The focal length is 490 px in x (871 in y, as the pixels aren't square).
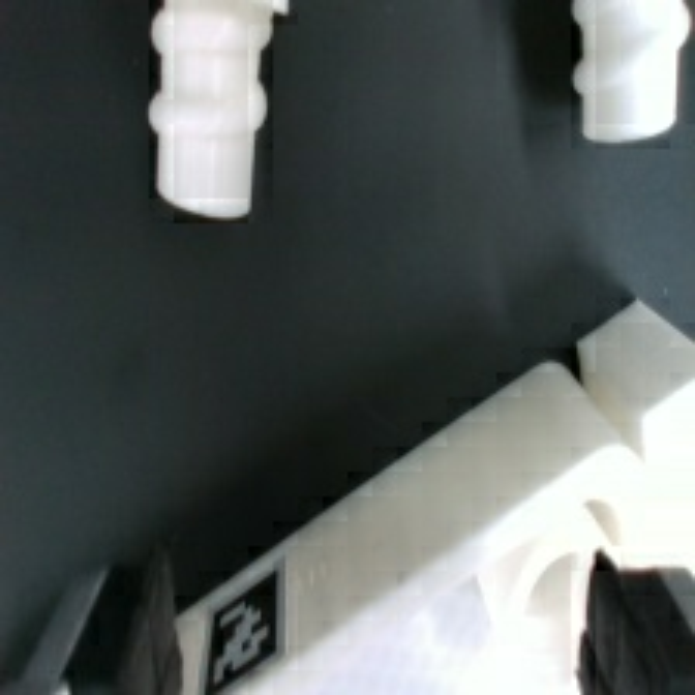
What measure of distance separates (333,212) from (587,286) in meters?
0.077

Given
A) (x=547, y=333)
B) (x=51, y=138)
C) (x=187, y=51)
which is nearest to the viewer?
(x=187, y=51)

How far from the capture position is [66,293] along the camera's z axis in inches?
5.01

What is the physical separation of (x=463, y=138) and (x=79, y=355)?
10.8 centimetres

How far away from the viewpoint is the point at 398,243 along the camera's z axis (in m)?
0.136

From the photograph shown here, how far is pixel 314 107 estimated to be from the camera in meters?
0.126

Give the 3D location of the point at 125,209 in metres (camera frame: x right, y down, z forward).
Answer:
(-0.058, -0.019, 0.125)

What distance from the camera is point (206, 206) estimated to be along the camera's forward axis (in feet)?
0.343

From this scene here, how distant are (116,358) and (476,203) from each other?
0.331 ft

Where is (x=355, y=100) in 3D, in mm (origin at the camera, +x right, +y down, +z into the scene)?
(1, -35, 127)

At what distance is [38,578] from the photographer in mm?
141

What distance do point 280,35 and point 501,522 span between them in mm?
87

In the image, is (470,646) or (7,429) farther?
(470,646)

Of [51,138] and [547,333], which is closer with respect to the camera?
[51,138]

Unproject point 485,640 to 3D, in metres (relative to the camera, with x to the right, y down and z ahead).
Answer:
(0.044, 0.055, 0.162)

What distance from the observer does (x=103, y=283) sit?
0.128m

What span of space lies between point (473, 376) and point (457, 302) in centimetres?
1.4

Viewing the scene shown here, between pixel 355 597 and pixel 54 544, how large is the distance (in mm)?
87

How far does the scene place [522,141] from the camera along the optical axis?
135mm

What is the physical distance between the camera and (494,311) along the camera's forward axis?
0.143 metres

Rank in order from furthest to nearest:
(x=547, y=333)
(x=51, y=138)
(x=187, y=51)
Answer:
(x=547, y=333), (x=51, y=138), (x=187, y=51)

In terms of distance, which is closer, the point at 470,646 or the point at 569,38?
the point at 569,38

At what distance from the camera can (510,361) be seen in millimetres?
147
